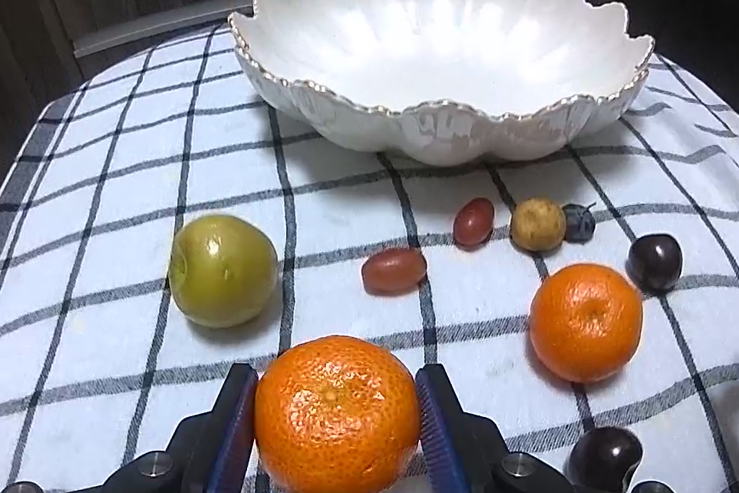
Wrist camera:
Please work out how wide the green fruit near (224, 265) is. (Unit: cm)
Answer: 4.6
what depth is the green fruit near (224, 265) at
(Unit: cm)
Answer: 17.9
